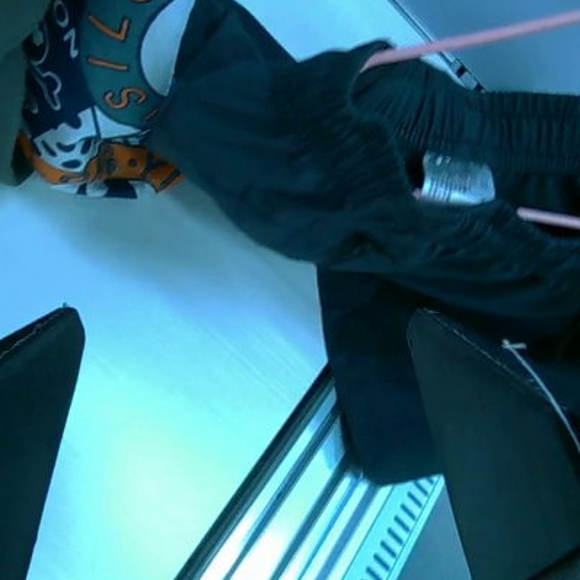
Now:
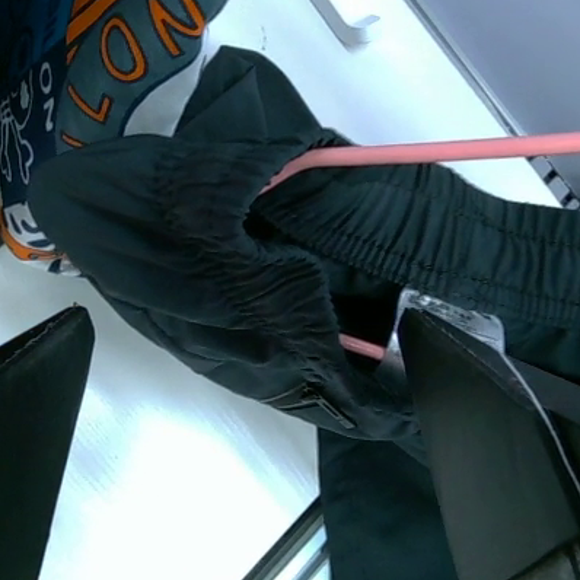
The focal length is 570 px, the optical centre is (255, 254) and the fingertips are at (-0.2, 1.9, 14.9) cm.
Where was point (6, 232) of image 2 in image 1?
[38, 159]
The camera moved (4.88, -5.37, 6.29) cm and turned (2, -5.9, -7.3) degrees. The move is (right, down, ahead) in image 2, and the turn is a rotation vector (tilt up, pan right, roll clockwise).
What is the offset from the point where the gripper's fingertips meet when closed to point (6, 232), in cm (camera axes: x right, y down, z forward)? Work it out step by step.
In image 1: (38, 159)
Lens distortion: small
Corrected for the turn = (38, 159) rotated by (-2, 5.9, 7.3) degrees = (116, 160)
Parallax in x = 116 − 6 = 110 px
Pixels from centre = 116 − 255 = -139 px
Depth = (focal length × move right − pixels from centre × move ahead) ÷ parallax = (570 × 4.88 − (-139) × 6.29) ÷ 110 = (2781.6 − (-874.31)) ÷ 110 = 3655.91 ÷ 110 = 33.2 cm
Right of the camera = (x − centre x) × depth ÷ focal length = (6 − 255) × 33.2 ÷ 570 = -14.5 cm
Down from the camera = (y − centre y) × depth ÷ focal length = (232 − 254) × 33.2 ÷ 570 = -1.3 cm
From the fingertips = (right, down, depth) − fingertips = (-14.5, -1.3, 33.2) − (-0.2, 1.9, 14.9) = (-14.3, -3.2, 18.3) cm
Between the fingers? no
